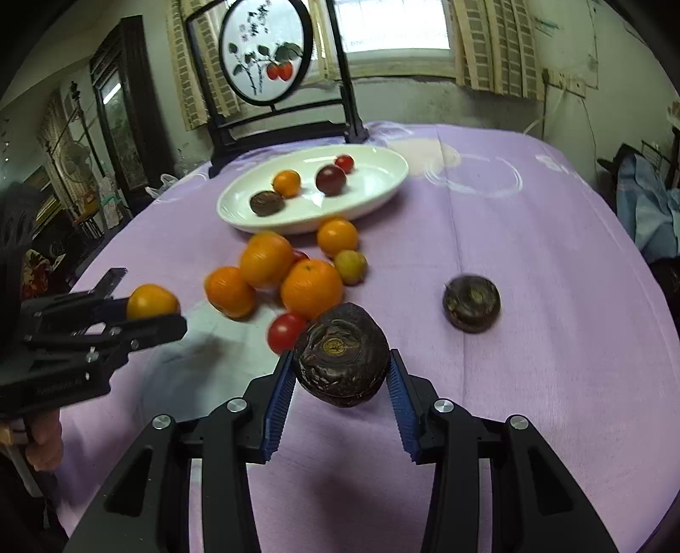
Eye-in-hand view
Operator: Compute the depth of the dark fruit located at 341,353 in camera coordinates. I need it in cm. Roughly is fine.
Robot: ~11 centimetres.
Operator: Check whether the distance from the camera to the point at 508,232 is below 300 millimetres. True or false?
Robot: True.
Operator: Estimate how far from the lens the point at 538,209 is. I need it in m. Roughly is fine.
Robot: ~0.24 metres.
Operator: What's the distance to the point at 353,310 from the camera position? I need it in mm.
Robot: ~122 millimetres.
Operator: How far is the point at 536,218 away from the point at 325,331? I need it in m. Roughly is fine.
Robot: ~0.28 metres.
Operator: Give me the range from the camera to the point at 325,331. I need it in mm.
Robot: ~116 millimetres.
